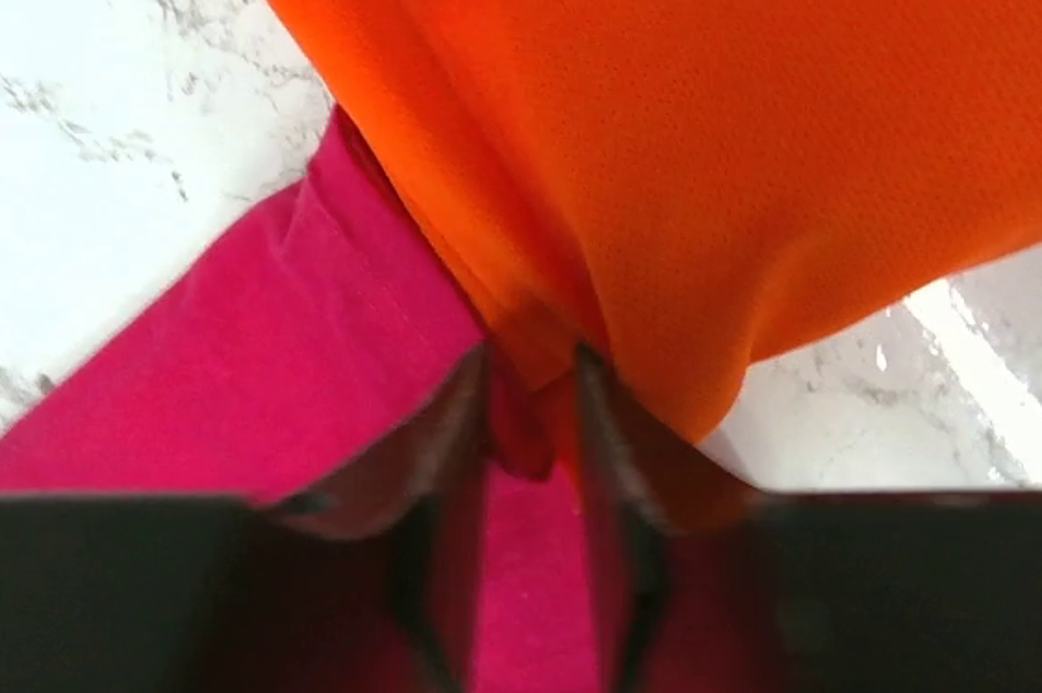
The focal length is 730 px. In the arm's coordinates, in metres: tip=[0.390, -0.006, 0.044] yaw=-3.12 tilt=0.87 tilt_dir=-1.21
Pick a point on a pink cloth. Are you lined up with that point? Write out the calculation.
Pink cloth: at (316, 325)
Where the gripper would land if lowered vertically: (535, 366)
Error right in the image ≈ -0.071 m
Error up in the image ≈ 0.003 m
Image right, in the arm's axes = (cos(yaw), sin(yaw)) = (cos(-3.12), sin(-3.12)) = (-1.000, -0.022)
Image up, in the arm's axes = (-sin(yaw), cos(yaw)) = (0.022, -1.000)
Move = error right × image right + error up × image up = -0.071 × (-1.000, -0.022) + 0.003 × (0.022, -1.000) = (0.071, -0.001) m
Goal = tip + move = (0.390, -0.006) + (0.071, -0.001) = (0.461, -0.007) m
Distance to move = √(0.071² + (-0.001)²) = 0.071 m
Lined up (within 0.02 m)? 0.071 ≥ 0.02, so no
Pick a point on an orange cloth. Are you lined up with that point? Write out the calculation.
Orange cloth: at (699, 88)
Where the gripper would land if lowered vertically: (535, 366)
Error right in the image ≈ 0.035 m
Error up in the image ≈ 0.052 m
Image right, in the arm's axes = (cos(yaw), sin(yaw)) = (cos(-3.12), sin(-3.12)) = (-1.000, -0.022)
Image up, in the arm's axes = (-sin(yaw), cos(yaw)) = (0.022, -1.000)
Move = error right × image right + error up × image up = 0.035 × (-1.000, -0.022) + 0.052 × (0.022, -1.000) = (-0.034, -0.053) m
Goal = tip + move = (0.390, -0.006) + (-0.034, -0.053) = (0.356, -0.059) m
Distance to move = √((-0.034)² + (-0.053)²) = 0.063 m
Lined up (within 0.02 m)? 0.063 ≥ 0.02, so no
